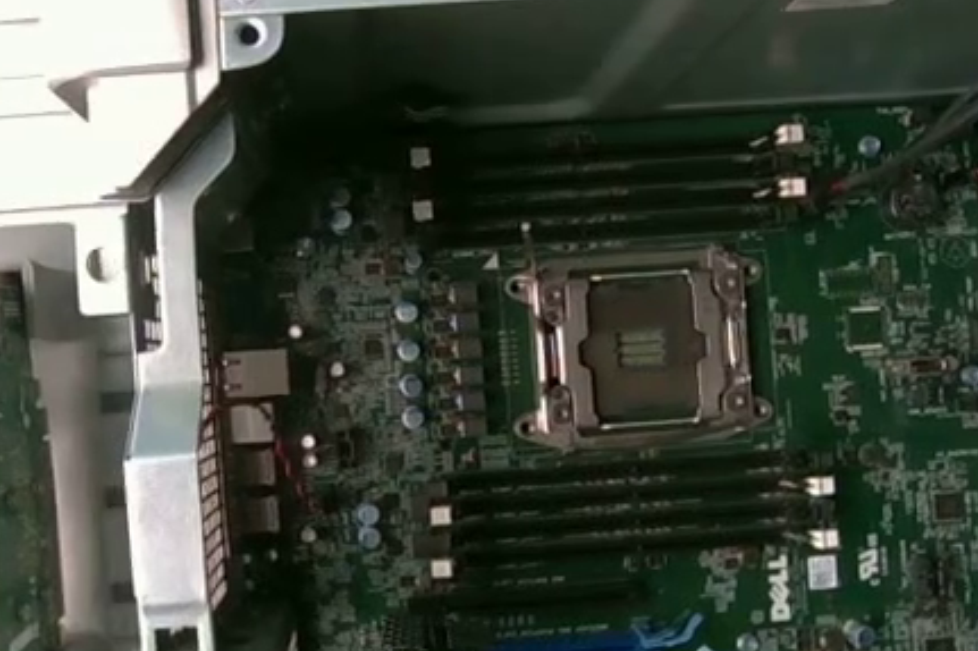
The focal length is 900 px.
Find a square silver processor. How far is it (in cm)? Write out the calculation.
Position in the image: (643, 364)
Edges: (537, 357), (745, 340)
Size in pixels = √((745 − 537)² + (357 − 340)²) = 209 px
True size ≈ 8.3 cm
Depth = focal length × true size ÷ size in pixels = 900 × 8.3 ÷ 209 = 35.7 cm
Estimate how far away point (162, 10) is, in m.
0.202
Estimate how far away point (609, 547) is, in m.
0.353
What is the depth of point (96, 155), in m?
0.209
